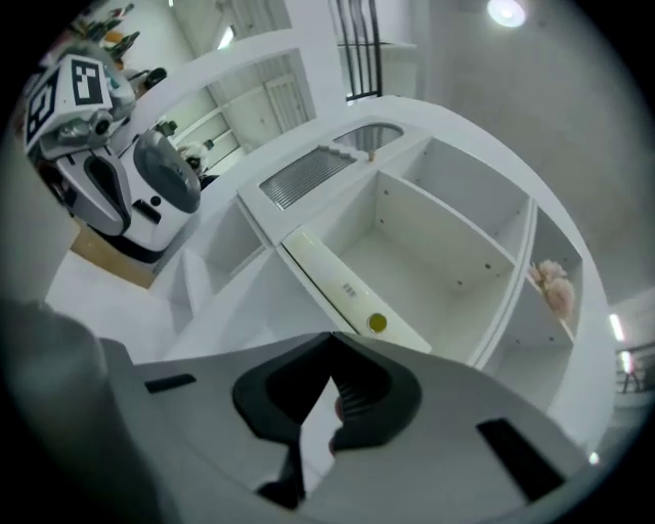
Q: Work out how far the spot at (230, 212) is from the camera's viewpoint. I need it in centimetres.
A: 43.3 cm.
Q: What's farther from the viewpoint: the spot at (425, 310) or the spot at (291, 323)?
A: The spot at (291, 323).
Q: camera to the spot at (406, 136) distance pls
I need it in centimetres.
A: 38.8 cm.
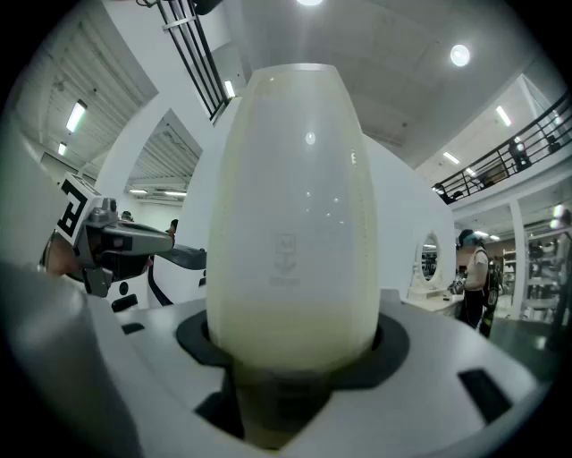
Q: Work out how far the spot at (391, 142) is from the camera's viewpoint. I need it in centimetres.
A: 348.2 cm.
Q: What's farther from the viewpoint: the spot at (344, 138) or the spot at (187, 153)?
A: The spot at (187, 153).
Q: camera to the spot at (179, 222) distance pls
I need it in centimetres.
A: 136.6 cm.
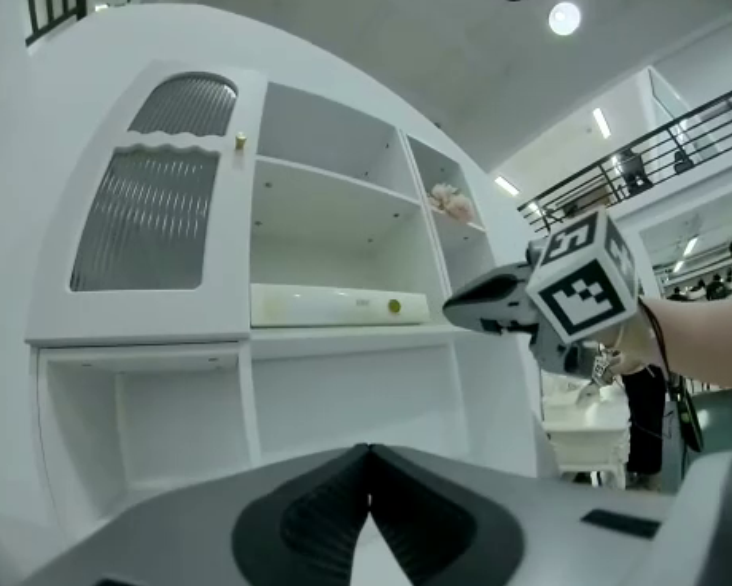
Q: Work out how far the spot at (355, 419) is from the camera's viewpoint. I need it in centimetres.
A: 53.9 cm.
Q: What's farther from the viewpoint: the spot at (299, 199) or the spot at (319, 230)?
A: The spot at (319, 230).
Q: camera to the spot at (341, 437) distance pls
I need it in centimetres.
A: 50.4 cm.
